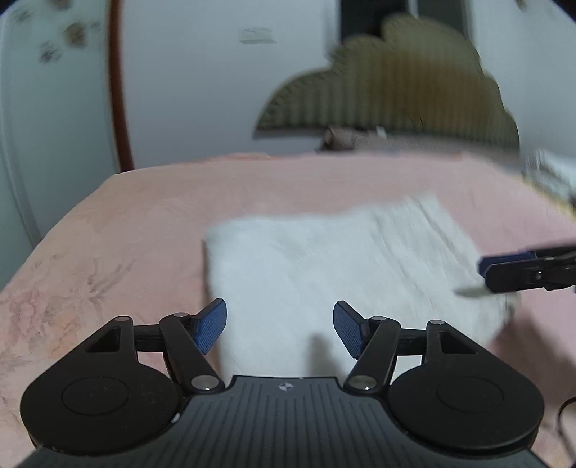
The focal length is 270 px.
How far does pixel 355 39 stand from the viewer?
3.554 ft

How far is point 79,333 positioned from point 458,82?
2019 millimetres

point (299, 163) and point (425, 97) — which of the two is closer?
point (299, 163)

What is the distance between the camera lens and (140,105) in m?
1.165

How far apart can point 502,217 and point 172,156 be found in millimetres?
1482

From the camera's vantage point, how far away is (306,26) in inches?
42.14

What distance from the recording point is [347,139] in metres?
1.132

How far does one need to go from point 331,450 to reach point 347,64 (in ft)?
4.982

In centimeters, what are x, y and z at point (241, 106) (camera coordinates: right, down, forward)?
(-22.5, -70.9, 125.7)

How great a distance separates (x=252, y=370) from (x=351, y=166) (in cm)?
51.8

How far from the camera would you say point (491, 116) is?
1.368 m

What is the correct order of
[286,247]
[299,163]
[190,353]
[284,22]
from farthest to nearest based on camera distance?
[284,22]
[299,163]
[286,247]
[190,353]

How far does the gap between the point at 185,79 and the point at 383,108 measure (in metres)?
1.083

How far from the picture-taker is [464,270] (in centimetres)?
21.2

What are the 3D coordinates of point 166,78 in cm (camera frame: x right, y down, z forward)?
(-62.3, -86.7, 111.7)

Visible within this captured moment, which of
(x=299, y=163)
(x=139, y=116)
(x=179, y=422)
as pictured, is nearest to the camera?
(x=179, y=422)

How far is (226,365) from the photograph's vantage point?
14.0cm

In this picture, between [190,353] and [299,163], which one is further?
[299,163]

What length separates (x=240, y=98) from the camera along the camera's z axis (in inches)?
48.57

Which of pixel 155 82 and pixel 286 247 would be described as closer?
pixel 286 247

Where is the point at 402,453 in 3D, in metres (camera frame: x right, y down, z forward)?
(0.023, 0.041, 0.037)

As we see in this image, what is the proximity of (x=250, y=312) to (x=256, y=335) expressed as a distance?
0.068ft

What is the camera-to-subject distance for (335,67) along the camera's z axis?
3.809 feet
